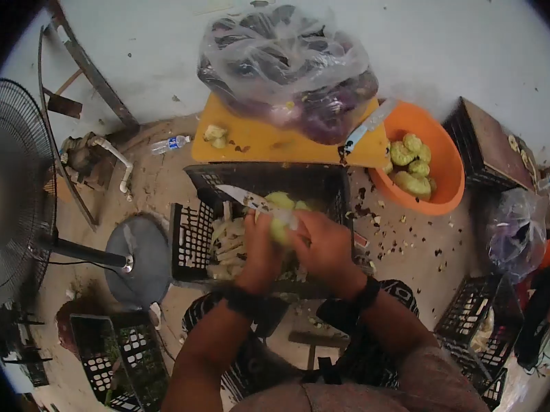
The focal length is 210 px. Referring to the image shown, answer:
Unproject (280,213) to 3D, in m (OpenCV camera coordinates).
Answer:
(0.007, 0.010, 0.292)

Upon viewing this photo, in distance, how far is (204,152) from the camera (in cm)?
58.3

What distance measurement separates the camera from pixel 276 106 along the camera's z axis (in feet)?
1.399

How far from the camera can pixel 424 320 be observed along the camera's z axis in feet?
2.082

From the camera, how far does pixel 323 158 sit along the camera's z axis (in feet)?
1.790

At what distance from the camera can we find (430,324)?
0.621 meters

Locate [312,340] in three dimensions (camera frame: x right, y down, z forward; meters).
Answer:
(0.122, 0.455, 0.604)

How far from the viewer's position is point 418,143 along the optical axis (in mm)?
737

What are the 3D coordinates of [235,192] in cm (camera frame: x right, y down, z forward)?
(-4.9, -1.7, 26.3)

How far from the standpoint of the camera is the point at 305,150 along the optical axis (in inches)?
21.66

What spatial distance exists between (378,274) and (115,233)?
3.746 feet

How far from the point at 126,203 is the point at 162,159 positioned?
28.9cm

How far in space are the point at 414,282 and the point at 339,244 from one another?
2.275 feet

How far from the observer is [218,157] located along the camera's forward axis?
58.0 centimetres

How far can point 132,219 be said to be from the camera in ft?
2.661
